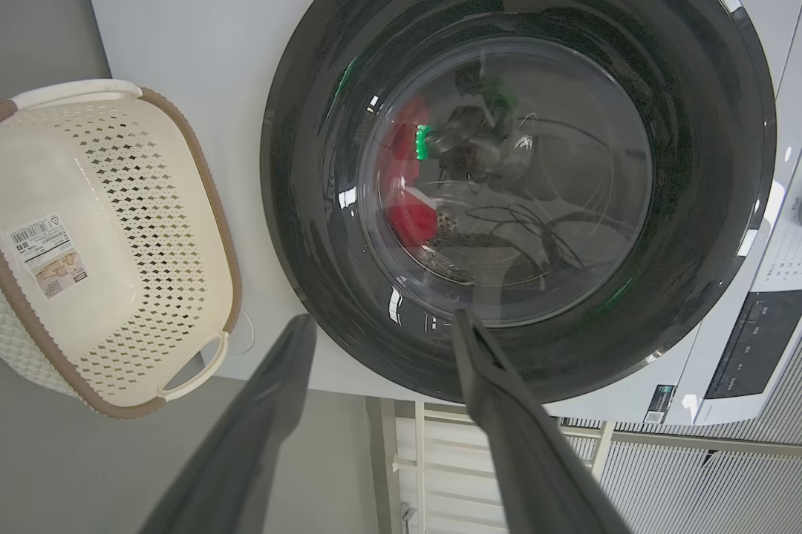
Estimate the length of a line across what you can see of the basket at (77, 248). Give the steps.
True span ~ 27.1 cm
Opposite edges: (21, 94), (139, 415)
Span in the image = sqrt((139 - 21)**2 + (415 - 94)**2) = 342 px
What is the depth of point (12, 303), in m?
0.22
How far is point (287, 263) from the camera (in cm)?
39.3
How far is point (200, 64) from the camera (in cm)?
37.0
